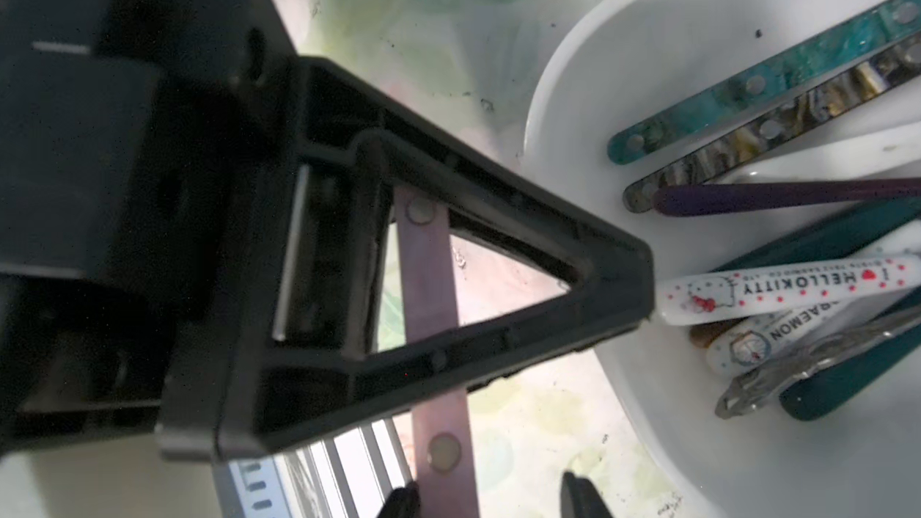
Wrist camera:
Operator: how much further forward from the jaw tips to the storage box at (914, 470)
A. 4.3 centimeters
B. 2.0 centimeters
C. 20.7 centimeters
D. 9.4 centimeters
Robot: A.
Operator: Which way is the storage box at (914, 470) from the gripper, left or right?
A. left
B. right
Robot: B.
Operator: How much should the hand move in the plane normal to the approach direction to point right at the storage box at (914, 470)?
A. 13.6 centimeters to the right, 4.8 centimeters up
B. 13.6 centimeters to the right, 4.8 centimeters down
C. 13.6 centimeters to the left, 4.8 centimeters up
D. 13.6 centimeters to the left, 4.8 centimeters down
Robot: B.
